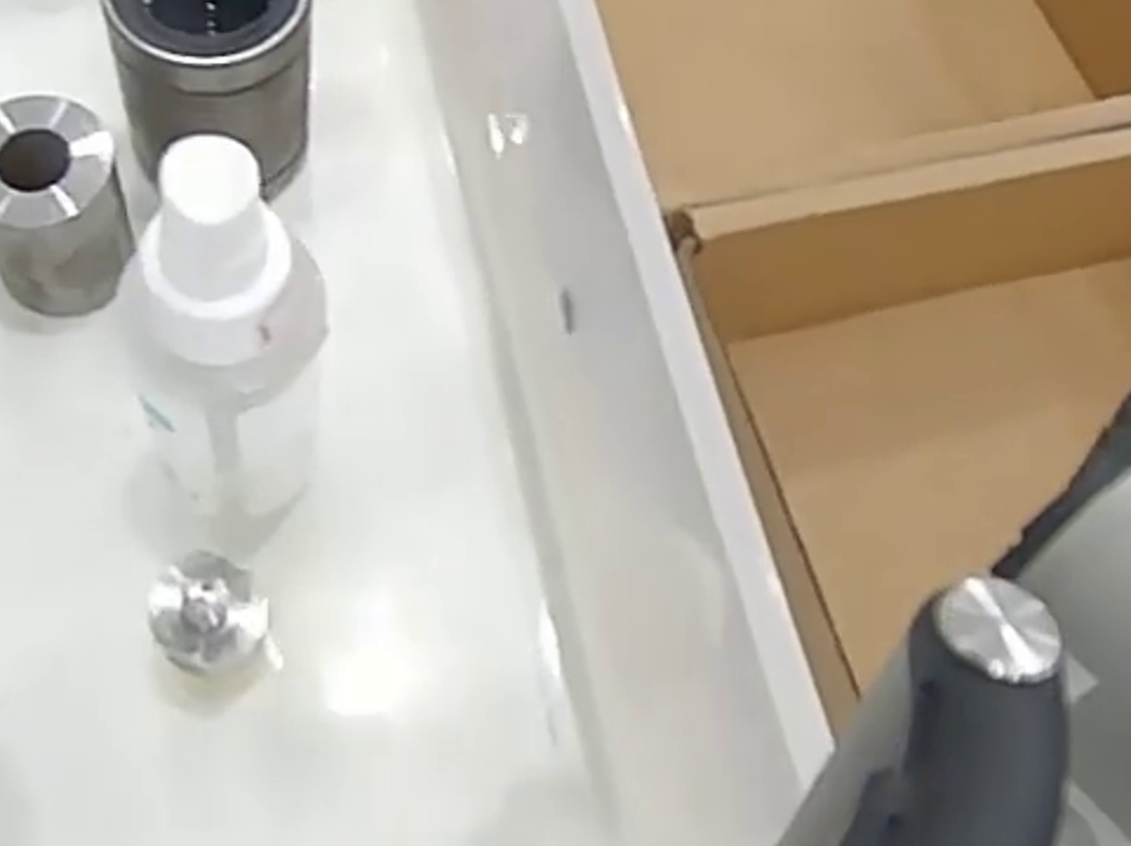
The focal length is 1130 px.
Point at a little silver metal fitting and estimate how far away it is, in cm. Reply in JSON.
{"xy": [210, 609], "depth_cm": 22.7}
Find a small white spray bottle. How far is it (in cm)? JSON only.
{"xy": [222, 348], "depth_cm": 20.7}
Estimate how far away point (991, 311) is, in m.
0.33
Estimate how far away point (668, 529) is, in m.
0.22
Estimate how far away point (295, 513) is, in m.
0.29
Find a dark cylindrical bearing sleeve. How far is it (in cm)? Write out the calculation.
Position in the image: (210, 38)
Edges: (110, 45), (308, 49)
Size in the image = sqrt((308 - 110)^2 + (49 - 45)^2) = 198 px
Real size: about 4.6 cm
Depth = focal length * real size / size in the image = 1130 * 4.6 / 198 = 26.3 cm
